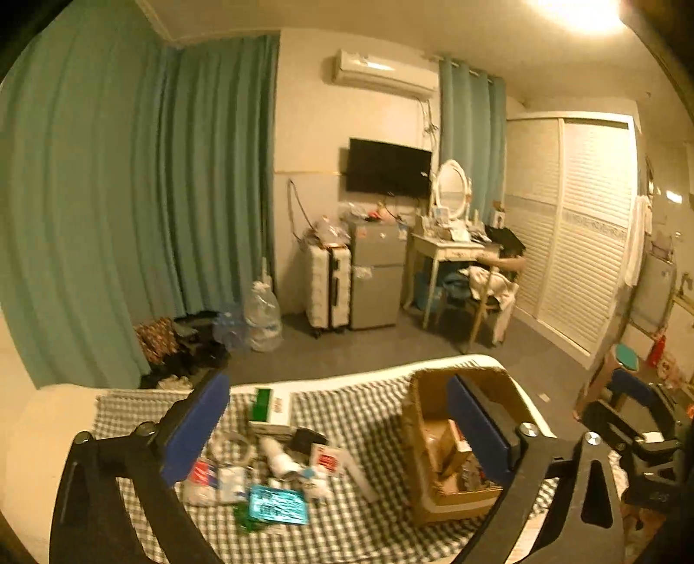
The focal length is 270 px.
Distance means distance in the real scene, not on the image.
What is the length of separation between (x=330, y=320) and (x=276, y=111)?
1.633 meters

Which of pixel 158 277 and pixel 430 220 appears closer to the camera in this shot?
pixel 158 277

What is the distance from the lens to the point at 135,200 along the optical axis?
1302 millimetres

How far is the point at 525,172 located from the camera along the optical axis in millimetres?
1862

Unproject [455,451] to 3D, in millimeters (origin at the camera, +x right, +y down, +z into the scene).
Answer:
(205, 263, 371)

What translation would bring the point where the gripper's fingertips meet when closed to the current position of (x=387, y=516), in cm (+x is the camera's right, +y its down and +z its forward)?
(8.9, 34.5, 21.2)

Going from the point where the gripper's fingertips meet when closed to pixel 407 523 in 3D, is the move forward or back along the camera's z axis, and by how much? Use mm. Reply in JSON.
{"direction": "forward", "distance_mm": 196}

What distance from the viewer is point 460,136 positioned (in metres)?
1.885

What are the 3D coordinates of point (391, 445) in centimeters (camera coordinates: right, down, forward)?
(11.7, 30.7, 49.0)

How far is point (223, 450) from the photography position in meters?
0.446

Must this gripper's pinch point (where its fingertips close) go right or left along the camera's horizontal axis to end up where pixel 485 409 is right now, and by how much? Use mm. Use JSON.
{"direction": "right", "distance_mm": 56}

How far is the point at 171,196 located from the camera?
1658 mm

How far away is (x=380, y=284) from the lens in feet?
6.247

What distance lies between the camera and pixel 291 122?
166.8 centimetres

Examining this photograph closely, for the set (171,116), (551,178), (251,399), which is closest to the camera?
(251,399)

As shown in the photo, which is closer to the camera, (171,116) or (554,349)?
(171,116)

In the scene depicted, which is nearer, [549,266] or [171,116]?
[171,116]

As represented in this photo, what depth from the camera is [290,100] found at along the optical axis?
5.212 feet

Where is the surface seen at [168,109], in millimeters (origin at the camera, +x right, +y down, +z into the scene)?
(-1277, -1432, 1361)

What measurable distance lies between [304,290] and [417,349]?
1014 millimetres

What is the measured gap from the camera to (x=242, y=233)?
1941mm

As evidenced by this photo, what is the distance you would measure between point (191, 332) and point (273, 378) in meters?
0.780

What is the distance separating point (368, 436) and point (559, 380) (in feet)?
5.875

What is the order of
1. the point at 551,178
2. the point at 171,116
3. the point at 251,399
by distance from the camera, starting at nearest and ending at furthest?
the point at 251,399 < the point at 171,116 < the point at 551,178

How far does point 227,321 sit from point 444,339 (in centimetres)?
156.4

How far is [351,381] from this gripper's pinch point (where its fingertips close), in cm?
54.9

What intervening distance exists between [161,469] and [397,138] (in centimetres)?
230.7
